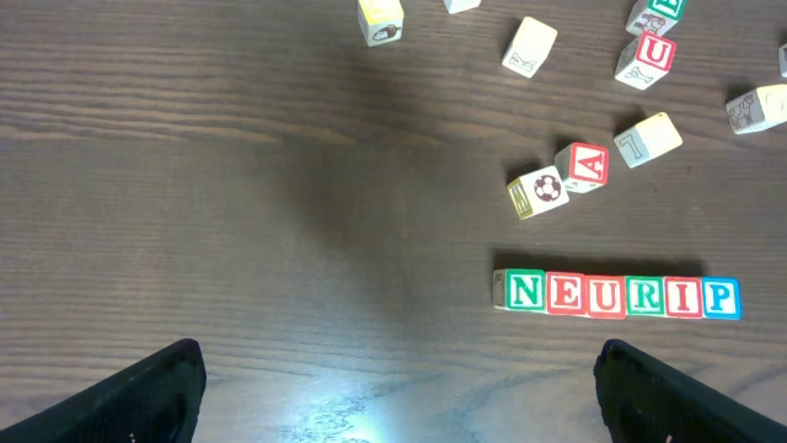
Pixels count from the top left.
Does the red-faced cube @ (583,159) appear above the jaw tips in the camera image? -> yes
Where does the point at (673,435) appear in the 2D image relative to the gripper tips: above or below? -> below
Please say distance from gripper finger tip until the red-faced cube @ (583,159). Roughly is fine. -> 0.27 m
